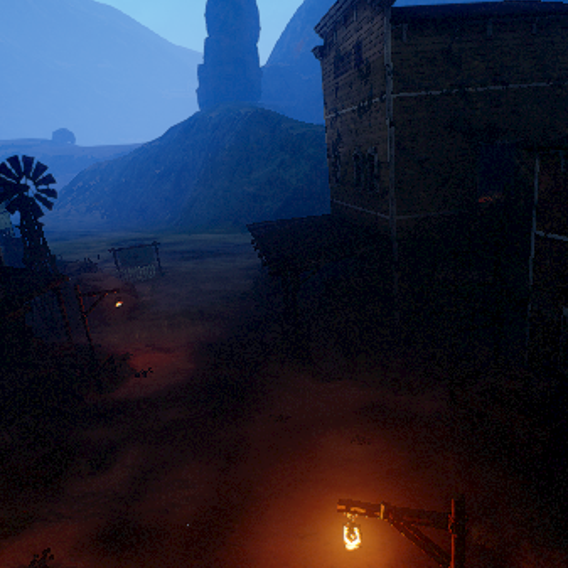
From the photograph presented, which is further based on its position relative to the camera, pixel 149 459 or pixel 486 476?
pixel 149 459

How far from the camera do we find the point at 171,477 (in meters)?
13.4

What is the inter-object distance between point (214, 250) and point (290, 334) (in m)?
29.1

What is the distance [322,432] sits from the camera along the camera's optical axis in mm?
14864

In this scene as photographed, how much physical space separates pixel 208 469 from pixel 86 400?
7196 millimetres

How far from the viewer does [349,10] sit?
21946 millimetres

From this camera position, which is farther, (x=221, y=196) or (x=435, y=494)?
(x=221, y=196)

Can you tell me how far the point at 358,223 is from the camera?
24.2 metres

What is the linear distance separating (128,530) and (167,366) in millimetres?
10050

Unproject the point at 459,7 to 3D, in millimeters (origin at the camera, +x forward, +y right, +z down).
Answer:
(19582, 6079, -9380)

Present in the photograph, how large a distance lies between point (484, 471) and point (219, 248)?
3923 centimetres

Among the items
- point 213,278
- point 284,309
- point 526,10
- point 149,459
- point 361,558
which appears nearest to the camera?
point 361,558

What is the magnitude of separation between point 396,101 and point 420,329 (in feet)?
26.9

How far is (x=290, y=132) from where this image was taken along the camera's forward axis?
67171mm

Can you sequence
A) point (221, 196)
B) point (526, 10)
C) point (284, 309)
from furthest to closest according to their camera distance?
1. point (221, 196)
2. point (284, 309)
3. point (526, 10)

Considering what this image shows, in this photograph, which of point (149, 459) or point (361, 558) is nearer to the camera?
point (361, 558)

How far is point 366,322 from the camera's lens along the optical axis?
68.1 feet

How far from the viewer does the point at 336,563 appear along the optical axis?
982 cm

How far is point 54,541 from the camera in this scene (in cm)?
1142

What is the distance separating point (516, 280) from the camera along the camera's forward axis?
20708mm

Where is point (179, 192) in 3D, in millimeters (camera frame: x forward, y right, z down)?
(76871, -14216, -12008)

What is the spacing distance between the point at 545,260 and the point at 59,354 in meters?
17.6

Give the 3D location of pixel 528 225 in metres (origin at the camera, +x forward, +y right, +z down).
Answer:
(20.29, 9.22, -2.14)
